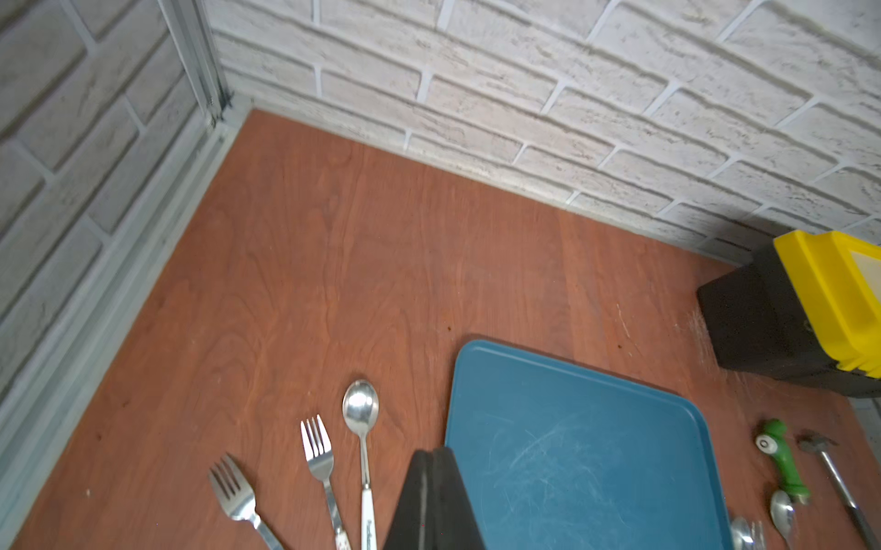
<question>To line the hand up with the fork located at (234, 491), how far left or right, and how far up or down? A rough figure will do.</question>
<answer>left by 17 centimetres, down by 19 centimetres</answer>
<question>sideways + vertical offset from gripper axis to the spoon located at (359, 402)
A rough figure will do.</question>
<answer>left by 8 centimetres, down by 16 centimetres</answer>
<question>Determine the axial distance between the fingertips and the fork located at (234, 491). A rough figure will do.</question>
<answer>approximately 10 centimetres</answer>
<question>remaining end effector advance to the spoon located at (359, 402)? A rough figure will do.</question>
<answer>approximately 16 centimetres</answer>
